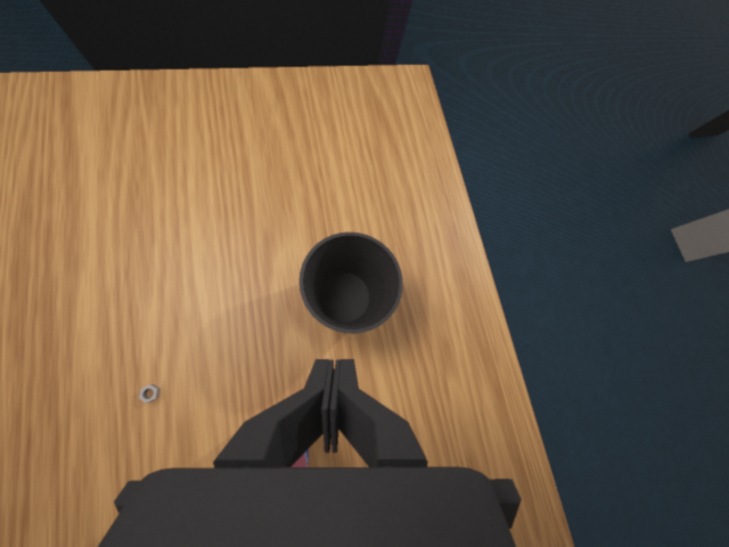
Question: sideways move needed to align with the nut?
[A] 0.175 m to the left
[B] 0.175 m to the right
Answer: [A] 0.175 m to the left

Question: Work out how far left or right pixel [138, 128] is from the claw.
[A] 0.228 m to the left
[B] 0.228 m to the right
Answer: [A] 0.228 m to the left

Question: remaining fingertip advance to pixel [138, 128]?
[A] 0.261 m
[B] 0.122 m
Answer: [A] 0.261 m

